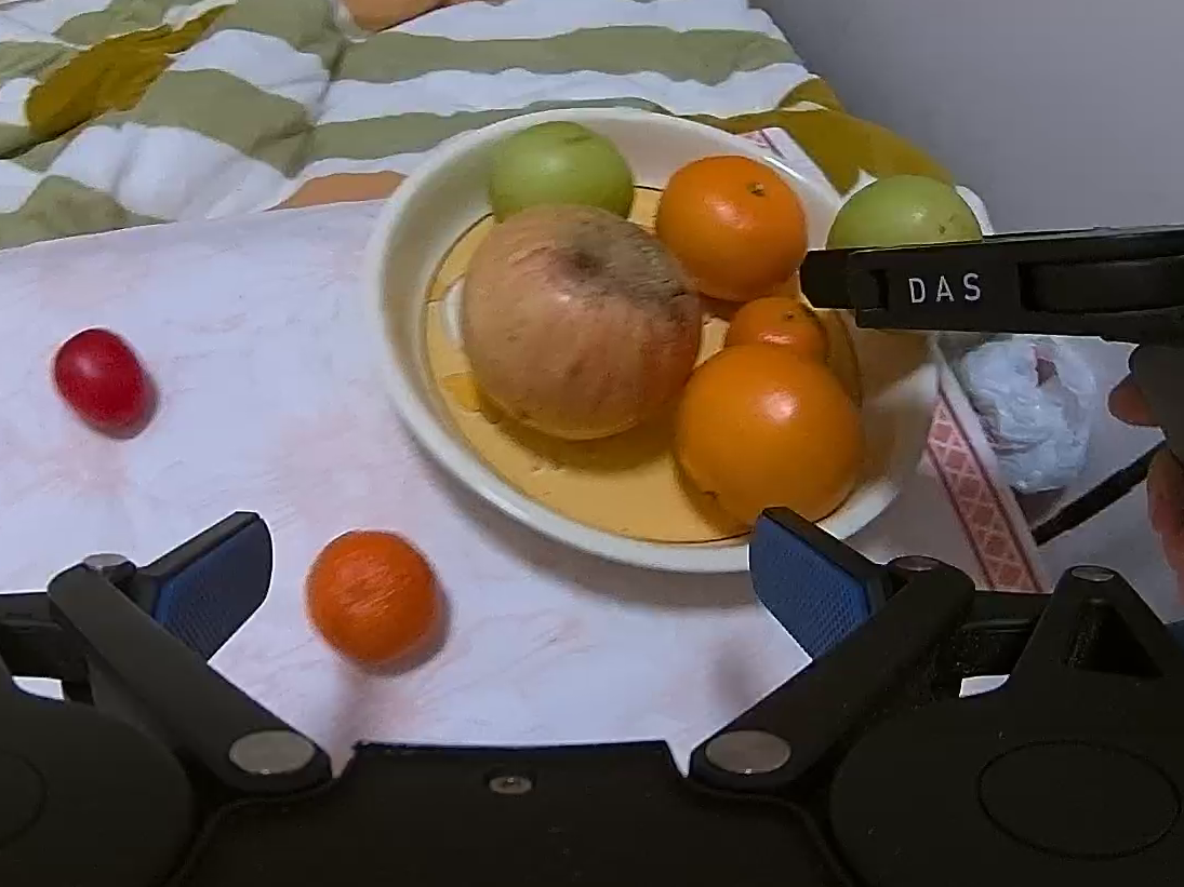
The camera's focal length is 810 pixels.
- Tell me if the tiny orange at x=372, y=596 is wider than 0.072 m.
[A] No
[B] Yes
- A
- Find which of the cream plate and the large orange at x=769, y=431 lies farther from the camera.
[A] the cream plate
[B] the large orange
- A
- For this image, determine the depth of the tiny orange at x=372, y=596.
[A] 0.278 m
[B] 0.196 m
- B
